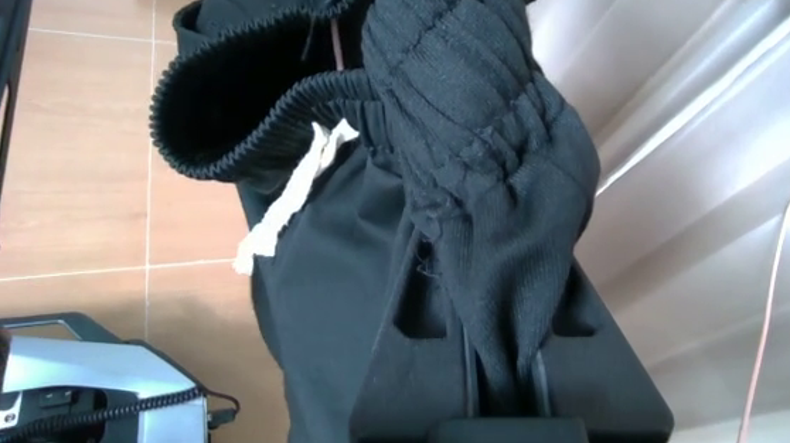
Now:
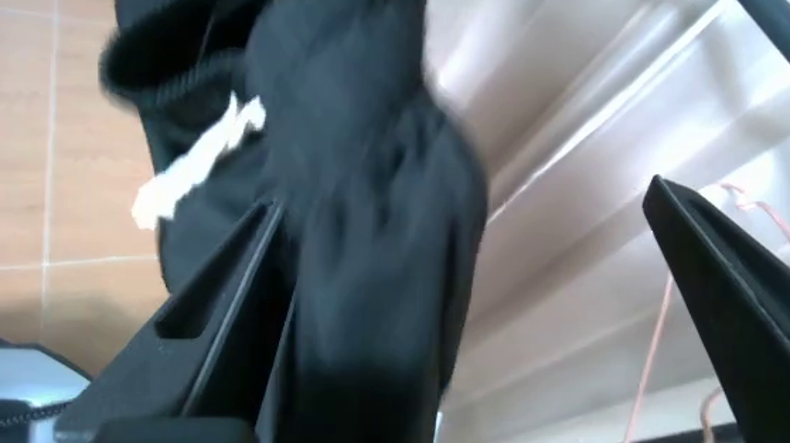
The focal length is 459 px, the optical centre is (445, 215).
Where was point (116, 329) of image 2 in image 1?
[210, 327]
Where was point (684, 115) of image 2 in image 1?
[785, 110]
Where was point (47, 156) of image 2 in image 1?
[147, 168]
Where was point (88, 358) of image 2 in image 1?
[185, 354]
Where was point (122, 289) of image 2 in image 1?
[211, 290]
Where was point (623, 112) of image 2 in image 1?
[712, 109]
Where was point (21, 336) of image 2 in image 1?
[129, 332]
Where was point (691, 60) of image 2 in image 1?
out of view
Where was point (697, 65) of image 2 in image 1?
out of view
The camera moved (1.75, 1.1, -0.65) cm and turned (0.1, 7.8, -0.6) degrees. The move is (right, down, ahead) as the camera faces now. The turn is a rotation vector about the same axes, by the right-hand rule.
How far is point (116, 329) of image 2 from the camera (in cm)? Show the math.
Match in image 1: (210, 327)
Lens distortion: small
Without the rotation = (210, 327) rotated by (-0.1, -7.8, 0.6) degrees = (123, 334)
Shift in x = 123 - 116 = 7 px, too small to triangulate
Depth: about 105.6 cm
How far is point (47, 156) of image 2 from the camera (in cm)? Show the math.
Match in image 1: (147, 168)
Lens distortion: too large to triangulate
Depth: about 114.5 cm
